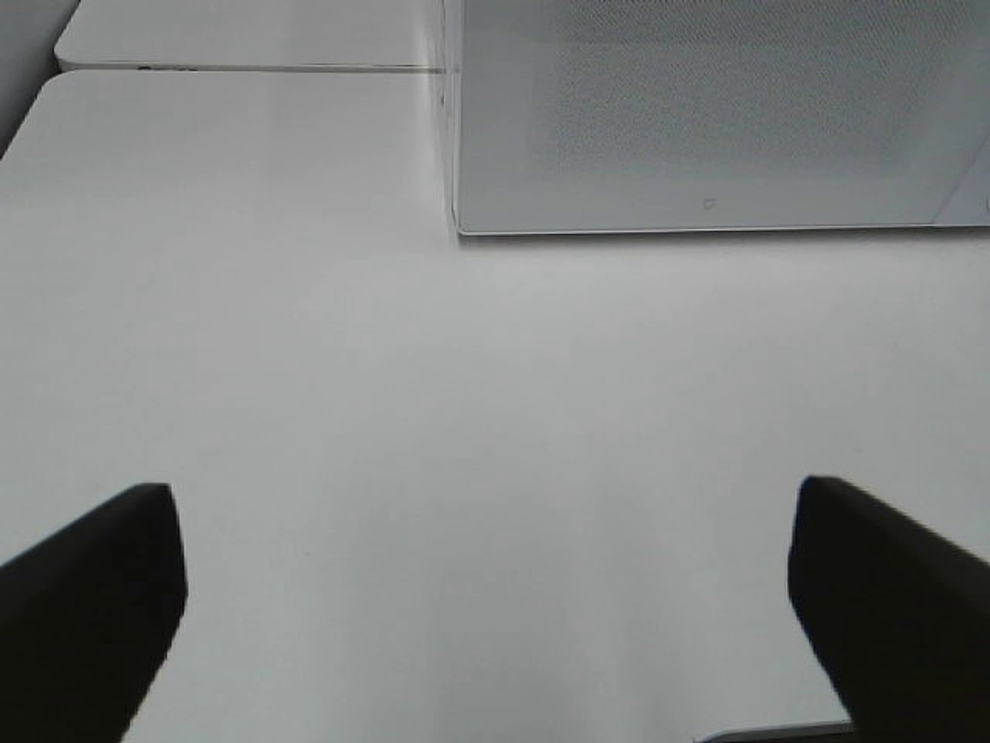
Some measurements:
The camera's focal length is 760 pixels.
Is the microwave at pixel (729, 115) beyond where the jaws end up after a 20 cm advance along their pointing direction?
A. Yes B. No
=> A. Yes
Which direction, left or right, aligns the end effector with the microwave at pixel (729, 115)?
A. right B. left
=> A. right
